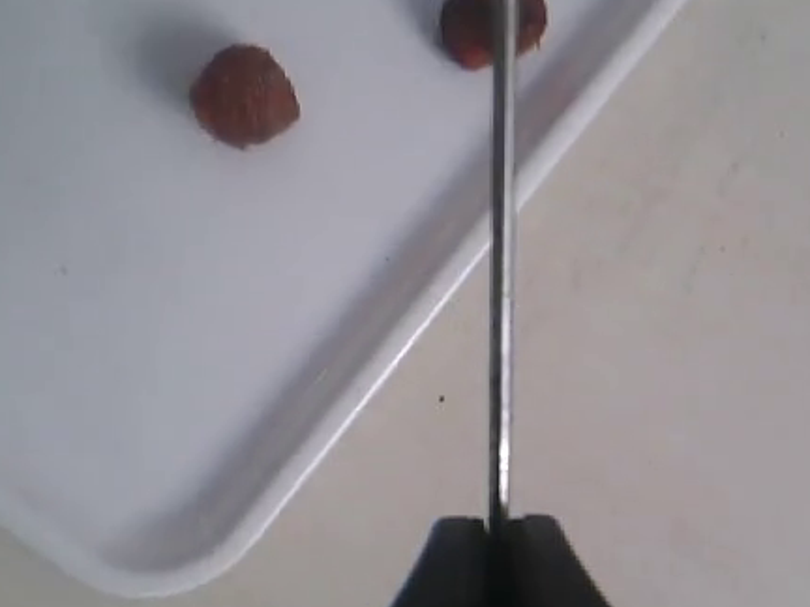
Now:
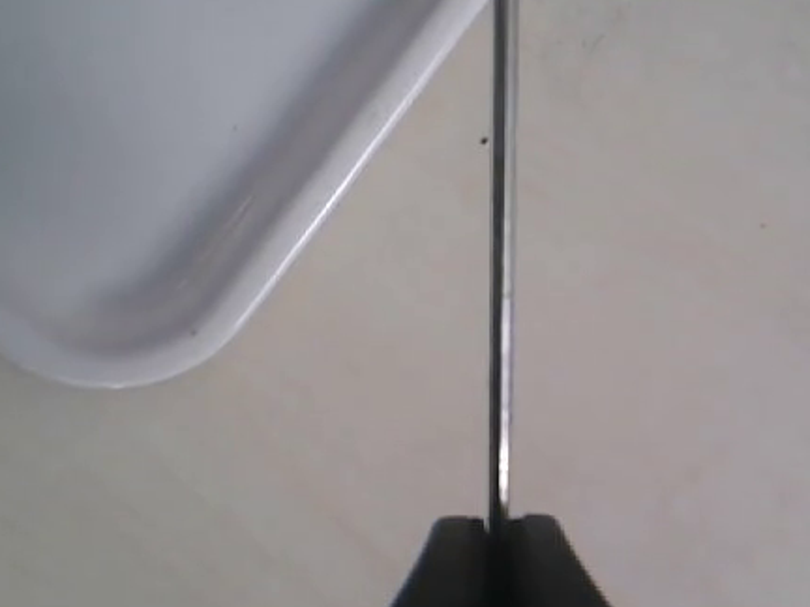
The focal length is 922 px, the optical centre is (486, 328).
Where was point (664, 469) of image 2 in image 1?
out of view
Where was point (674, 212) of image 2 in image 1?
[586, 453]
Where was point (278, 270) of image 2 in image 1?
[281, 505]
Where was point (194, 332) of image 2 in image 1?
[213, 553]
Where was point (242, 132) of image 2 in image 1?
[256, 395]
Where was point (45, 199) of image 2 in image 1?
[102, 449]
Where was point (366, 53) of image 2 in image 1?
[353, 338]
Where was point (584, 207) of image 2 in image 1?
[517, 449]
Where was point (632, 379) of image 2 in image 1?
hidden
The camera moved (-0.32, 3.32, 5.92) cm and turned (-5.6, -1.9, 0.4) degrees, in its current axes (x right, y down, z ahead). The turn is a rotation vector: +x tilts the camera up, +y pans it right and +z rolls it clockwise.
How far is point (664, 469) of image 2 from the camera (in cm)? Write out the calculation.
Match in image 1: out of view, so can't triangulate
Estimated depth: about 19.2 cm
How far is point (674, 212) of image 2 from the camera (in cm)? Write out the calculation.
Match in image 1: (586, 453)
Lens distortion: small
With the camera's turn undone = (586, 453) rotated by (5.6, 1.9, -0.4) degrees = (617, 362)
Shift in y = 362 - 212 = 150 px
Pixels from centre = 362 - 328 = 34 px
Depth = (focal length * move down - pixels from centre * move ahead) / shift = (922 * 3.32 - 34 * 5.92) / 150 = (3061.04 - 201.28) / 150 = 2859.76 / 150 = 19.1 cm
